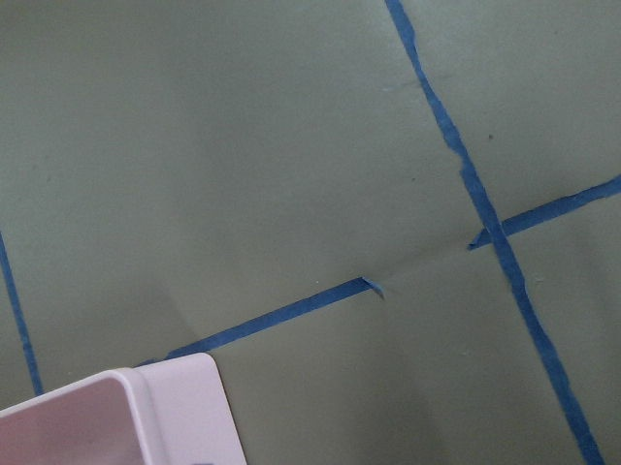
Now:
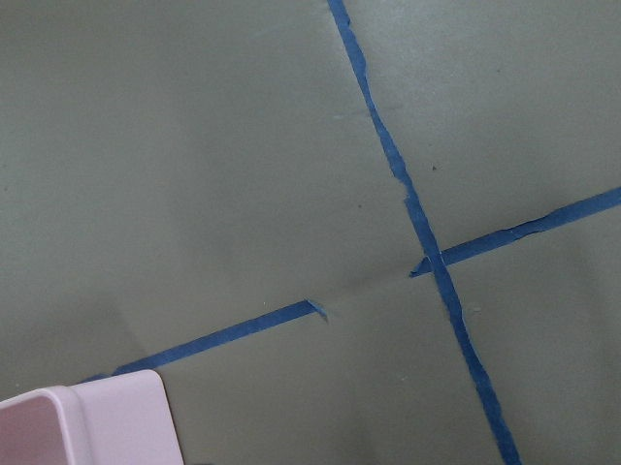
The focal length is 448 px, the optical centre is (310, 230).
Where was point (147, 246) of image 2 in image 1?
[194, 230]
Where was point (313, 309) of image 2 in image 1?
[368, 286]
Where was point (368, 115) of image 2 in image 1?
[418, 86]
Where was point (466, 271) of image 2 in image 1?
[527, 241]
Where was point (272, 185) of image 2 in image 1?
[320, 162]
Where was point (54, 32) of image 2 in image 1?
[88, 18]
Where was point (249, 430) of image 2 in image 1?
[307, 409]
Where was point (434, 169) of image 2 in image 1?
[490, 137]
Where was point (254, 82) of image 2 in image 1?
[297, 58]
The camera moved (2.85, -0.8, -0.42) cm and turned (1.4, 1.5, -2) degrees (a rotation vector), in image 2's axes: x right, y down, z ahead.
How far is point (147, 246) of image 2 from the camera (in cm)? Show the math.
In image 1: (194, 230)
Lens distortion: small
Without the rotation = (194, 230) rotated by (-1.4, -1.5, 2) degrees = (181, 237)
Parallax in x = 181 - 147 = 34 px
Pixels from centre = 181 - 310 = -129 px
Depth = (focal length * move right - pixels from centre * move ahead) / parallax = (448 * 2.85 - (-129) * (-0.42)) / 34 = (1276.8 - 54.18) / 34 = 1222.62 / 34 = 36.0 cm
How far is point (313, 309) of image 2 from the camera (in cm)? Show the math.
In image 1: (368, 286)
Lens distortion: small
Without the rotation = (368, 286) rotated by (-1.4, -1.5, 2) degrees = (354, 299)
Parallax in x = 354 - 313 = 41 px
Pixels from centre = 354 - 310 = 44 px
Depth = (focal length * move right - pixels from centre * move ahead) / parallax = (448 * 2.85 - 44 * (-0.42)) / 41 = (1276.8 - (-18.48)) / 41 = 1295.28 / 41 = 31.6 cm
